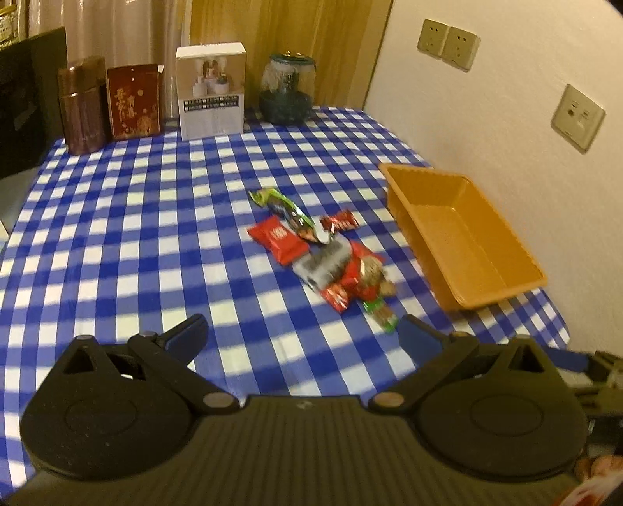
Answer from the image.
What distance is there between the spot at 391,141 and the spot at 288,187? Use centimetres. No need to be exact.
36 centimetres
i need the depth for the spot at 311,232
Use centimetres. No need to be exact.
38 centimetres
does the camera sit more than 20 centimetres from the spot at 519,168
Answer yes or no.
yes
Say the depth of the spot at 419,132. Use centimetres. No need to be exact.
64 centimetres
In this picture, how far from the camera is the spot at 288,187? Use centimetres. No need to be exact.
47 centimetres
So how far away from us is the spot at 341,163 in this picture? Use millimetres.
552 millimetres
